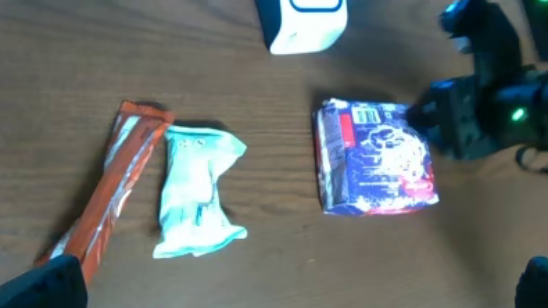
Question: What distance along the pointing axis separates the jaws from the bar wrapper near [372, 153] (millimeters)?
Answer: 343

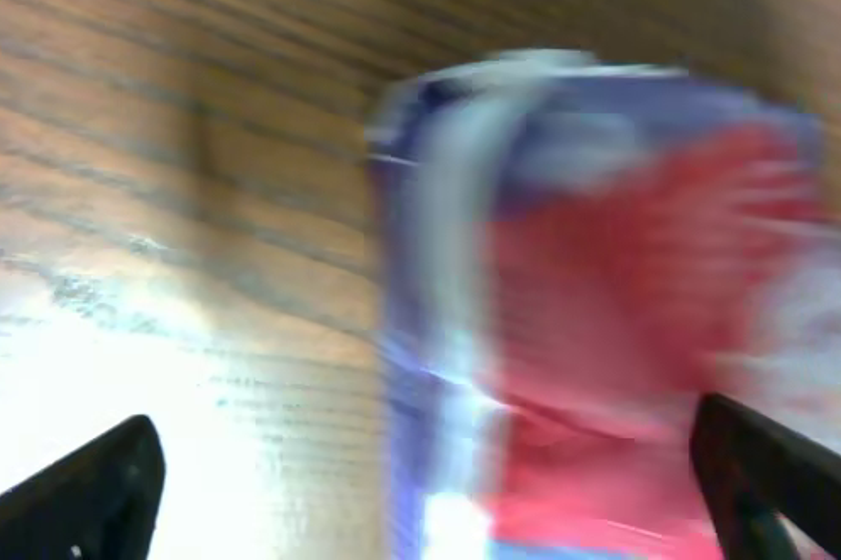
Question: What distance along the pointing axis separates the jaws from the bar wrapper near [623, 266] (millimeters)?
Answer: 95

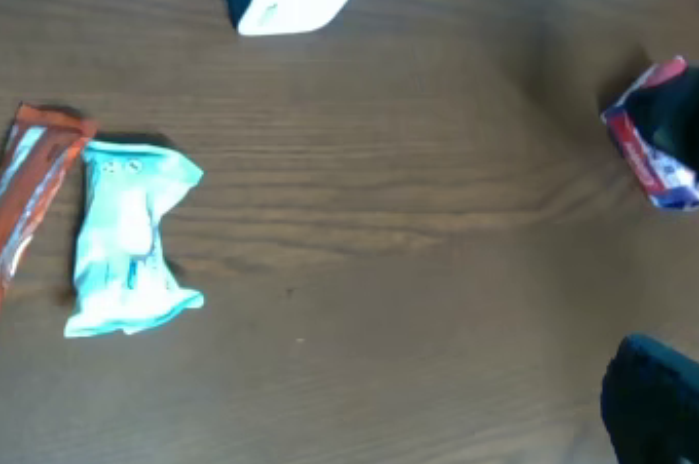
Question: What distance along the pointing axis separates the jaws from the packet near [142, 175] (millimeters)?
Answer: 294

